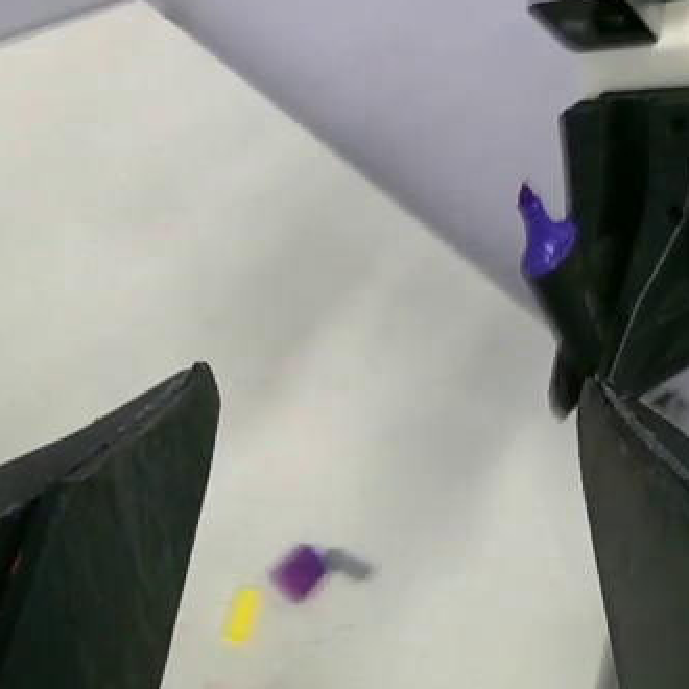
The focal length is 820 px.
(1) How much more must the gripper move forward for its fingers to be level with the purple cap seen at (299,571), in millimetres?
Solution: Ignoring sideways offset, the purple cap seen at (299,571) is ahead of the fingertips along the gripper's pointing direction by 116 millimetres.
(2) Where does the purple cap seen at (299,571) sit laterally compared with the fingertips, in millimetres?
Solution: Relative to the jaws, the side-to-side position of the purple cap seen at (299,571) is 80 millimetres to the left.
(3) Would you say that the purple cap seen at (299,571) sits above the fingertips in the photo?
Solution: No.
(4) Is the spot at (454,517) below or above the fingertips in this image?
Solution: The spot at (454,517) appears below the fingertips in the image.
